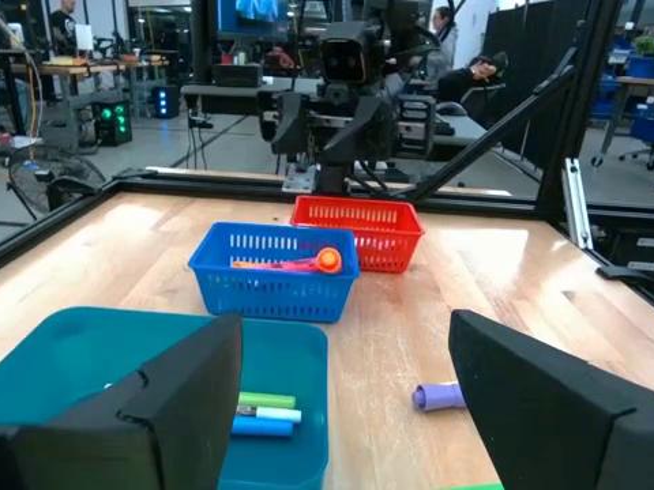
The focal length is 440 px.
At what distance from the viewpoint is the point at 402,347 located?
1.287 feet

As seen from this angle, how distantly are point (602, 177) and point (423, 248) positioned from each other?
11.742 ft

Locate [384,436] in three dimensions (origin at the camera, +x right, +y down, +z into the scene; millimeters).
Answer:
(39, 129, 298)

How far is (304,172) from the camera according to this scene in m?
0.785

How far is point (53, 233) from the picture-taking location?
1.794ft

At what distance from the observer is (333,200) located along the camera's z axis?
0.586 metres

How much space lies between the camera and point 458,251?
23.49 inches

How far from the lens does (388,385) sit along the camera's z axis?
345 mm

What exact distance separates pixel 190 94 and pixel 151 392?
1.110 meters

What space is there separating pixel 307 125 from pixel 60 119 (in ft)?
12.313

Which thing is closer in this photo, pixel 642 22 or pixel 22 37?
pixel 22 37

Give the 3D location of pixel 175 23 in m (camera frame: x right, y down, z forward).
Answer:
(-1.512, -2.202, 4.296)

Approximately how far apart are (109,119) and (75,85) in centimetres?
37.7

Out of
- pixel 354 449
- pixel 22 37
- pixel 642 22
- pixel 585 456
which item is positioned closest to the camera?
pixel 585 456

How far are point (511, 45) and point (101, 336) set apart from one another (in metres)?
3.734

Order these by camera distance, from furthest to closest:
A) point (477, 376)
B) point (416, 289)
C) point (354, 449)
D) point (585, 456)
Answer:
point (416, 289) > point (354, 449) > point (477, 376) > point (585, 456)

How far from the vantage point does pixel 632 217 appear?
73.8 centimetres

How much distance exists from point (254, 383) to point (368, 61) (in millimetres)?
302

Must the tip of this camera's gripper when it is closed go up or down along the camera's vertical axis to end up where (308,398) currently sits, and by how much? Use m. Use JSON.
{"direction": "down", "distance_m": 0.086}

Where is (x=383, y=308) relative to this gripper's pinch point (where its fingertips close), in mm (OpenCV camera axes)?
(53, 44, 341)

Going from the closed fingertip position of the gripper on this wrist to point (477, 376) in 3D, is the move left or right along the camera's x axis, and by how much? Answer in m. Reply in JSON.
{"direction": "right", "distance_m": 0.028}

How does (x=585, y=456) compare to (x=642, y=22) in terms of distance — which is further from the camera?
(x=642, y=22)

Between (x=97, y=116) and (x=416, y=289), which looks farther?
(x=97, y=116)

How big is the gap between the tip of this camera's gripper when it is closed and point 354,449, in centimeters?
20.9

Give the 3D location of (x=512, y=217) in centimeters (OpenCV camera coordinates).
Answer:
(30.3, -4.6, 73.7)

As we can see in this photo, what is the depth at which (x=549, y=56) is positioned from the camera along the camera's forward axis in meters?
3.015

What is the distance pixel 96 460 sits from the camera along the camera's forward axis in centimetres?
4.4
